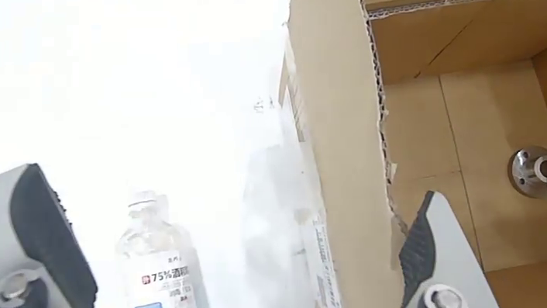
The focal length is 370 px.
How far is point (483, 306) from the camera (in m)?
0.088
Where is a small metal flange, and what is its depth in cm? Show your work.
Location: (535, 170)
Endpoints: (535, 147), (535, 198)
Apparent size = 198 - 147 = 51 px
True size ~ 5.4 cm
Depth = focal length * true size / apparent size = 370 * 5.4 / 51 = 39.2 cm
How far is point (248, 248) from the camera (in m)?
0.403
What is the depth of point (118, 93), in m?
0.433
